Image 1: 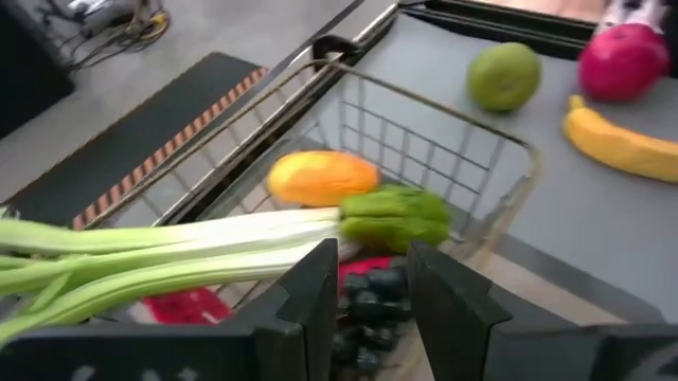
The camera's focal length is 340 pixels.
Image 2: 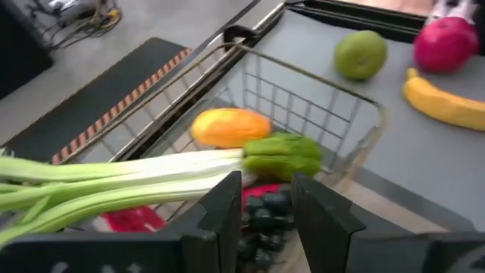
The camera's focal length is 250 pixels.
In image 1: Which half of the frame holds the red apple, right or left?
right
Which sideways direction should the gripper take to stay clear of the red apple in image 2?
left
